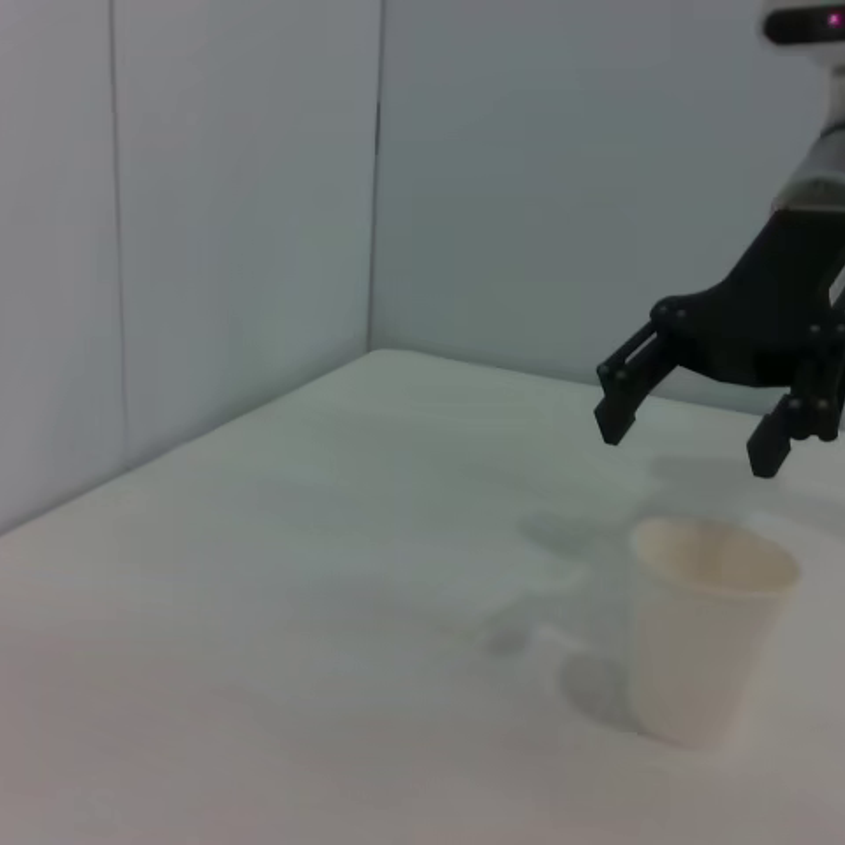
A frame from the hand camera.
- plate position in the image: plate not found
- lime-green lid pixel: lime-green lid not found
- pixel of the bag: no bag in view
